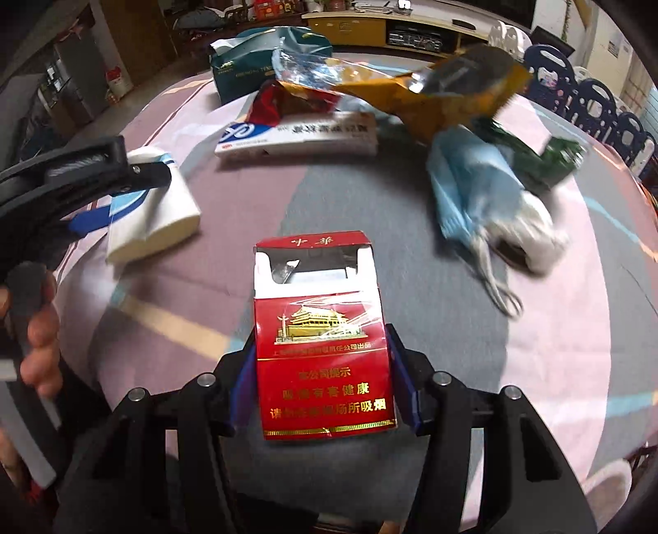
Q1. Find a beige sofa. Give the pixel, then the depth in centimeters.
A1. Beige sofa not visible.

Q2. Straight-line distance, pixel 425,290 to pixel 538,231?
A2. 8.6 centimetres.

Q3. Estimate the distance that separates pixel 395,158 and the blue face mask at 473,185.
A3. 7.4 centimetres.

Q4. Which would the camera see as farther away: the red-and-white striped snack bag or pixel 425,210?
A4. Red-and-white striped snack bag not found.

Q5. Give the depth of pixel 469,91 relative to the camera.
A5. 10.0 centimetres.

